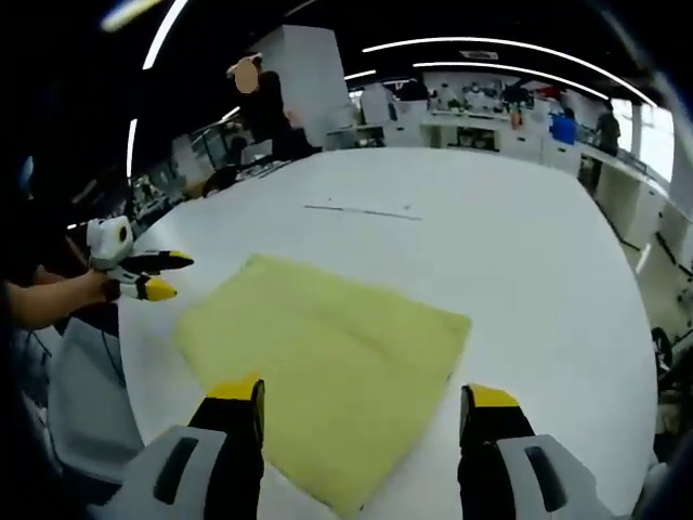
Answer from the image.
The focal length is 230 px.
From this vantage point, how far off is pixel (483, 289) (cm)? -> Roughly 23.4 cm.
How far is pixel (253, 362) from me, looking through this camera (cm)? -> Roughly 22.7 cm.
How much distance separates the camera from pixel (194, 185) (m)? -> Roughly 1.172 m.
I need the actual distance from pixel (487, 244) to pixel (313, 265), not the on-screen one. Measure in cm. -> Roughly 25.5 cm.
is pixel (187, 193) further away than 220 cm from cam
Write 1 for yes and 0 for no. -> 0
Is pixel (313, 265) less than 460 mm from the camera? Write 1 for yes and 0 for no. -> 1
